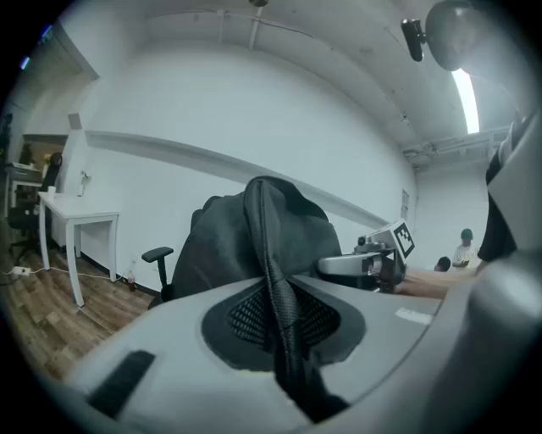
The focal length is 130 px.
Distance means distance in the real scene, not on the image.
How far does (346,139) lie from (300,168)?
2.917 feet

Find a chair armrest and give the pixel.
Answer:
(157, 252)

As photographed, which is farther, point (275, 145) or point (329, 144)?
point (329, 144)

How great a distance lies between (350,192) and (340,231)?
0.510 meters

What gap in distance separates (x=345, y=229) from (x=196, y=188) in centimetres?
179.9

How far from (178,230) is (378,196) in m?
2.542

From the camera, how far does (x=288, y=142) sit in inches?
45.09

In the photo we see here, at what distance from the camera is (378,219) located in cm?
164.4

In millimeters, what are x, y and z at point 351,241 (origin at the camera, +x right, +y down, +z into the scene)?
(1116, 345, 1601)

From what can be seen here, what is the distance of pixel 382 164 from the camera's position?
5.266ft

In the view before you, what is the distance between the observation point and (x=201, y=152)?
0.996 meters

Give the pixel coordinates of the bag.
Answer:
[246, 241]

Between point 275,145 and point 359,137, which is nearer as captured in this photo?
point 275,145

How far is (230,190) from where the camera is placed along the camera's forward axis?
1178mm

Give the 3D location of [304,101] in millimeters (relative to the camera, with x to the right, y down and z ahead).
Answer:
(390, -1383, 1200)

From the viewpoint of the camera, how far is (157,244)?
942mm

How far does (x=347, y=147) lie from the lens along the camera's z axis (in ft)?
4.503

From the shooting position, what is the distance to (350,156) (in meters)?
1.386

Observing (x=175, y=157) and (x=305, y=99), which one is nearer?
(x=175, y=157)
